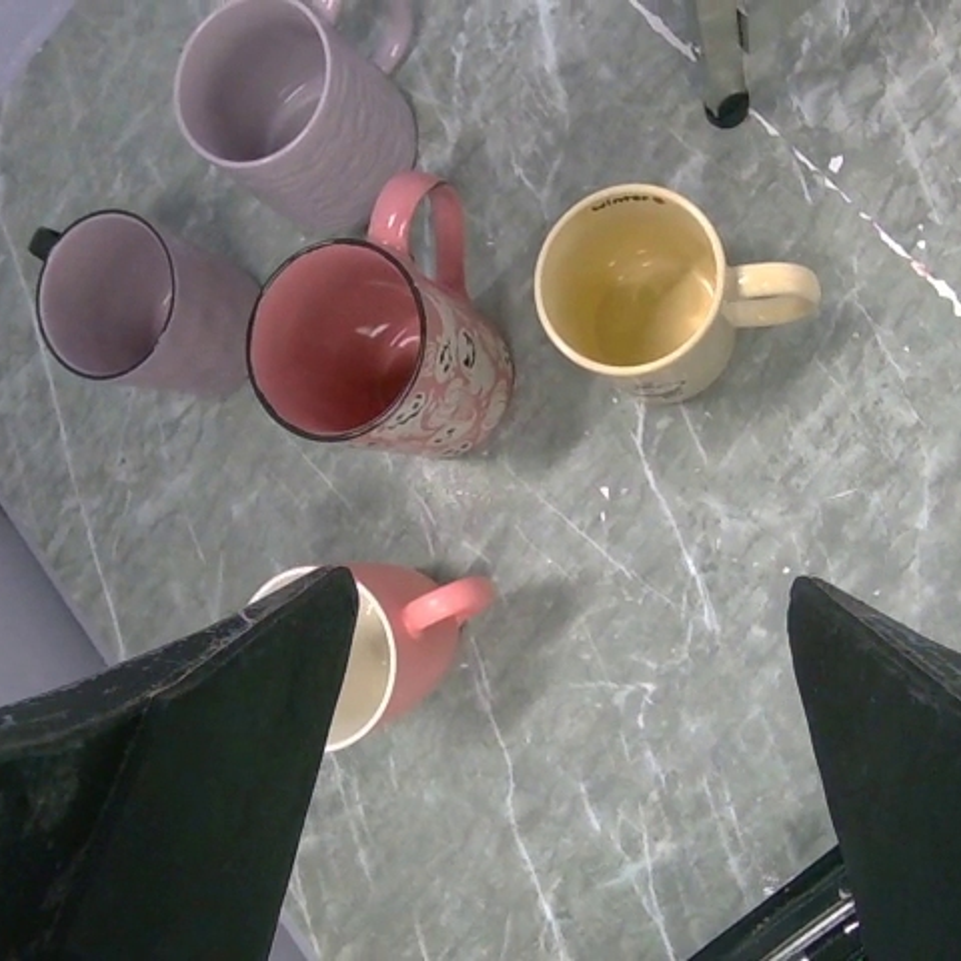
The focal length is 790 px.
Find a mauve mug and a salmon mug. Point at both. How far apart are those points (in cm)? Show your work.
Mauve mug: at (333, 111), depth ≈ 38.2 cm
Salmon mug: at (409, 621), depth ≈ 35.0 cm
Offset across the image ≈ 24.9 cm
Depth offset = 38.2 − 35.0 = 3.2 cm
Total distance = √(offset across the image² + depth offset²) = √(24.9² + 3.2²) = 25.1 cm
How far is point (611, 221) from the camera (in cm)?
34.8
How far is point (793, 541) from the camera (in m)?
0.40
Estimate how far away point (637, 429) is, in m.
0.42
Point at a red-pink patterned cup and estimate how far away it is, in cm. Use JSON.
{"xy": [373, 351], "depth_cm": 41.7}
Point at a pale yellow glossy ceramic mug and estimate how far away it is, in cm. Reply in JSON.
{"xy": [645, 305], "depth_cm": 41.2}
